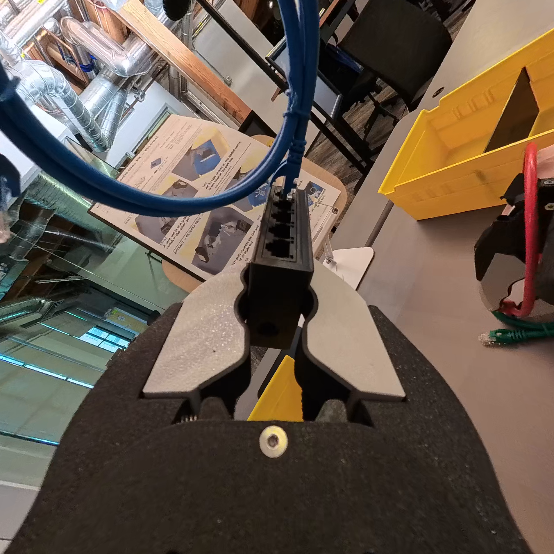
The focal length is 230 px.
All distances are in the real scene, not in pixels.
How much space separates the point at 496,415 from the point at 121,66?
366.2 centimetres

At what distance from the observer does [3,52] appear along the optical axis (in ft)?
5.72

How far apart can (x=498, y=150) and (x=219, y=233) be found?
1.308 ft

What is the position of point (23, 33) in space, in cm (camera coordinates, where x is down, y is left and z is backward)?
(-187.2, 194.9, -179.5)

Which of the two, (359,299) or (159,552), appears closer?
(159,552)

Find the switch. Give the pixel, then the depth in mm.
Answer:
[281, 237], 113 mm

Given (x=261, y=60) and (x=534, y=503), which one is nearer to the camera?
(x=534, y=503)

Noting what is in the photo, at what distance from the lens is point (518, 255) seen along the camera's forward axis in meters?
0.20

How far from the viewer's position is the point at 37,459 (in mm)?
2309

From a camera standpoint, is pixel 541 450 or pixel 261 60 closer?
pixel 541 450

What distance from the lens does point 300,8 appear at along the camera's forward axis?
89mm

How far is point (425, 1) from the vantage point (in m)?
3.38

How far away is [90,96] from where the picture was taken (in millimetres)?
2588

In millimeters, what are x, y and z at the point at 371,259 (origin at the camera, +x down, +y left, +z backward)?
(-36, -198, -497)

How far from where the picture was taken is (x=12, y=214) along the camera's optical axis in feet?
8.39

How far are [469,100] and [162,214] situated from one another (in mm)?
565

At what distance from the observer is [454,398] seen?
0.205ft

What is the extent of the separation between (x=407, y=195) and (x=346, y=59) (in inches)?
121.48
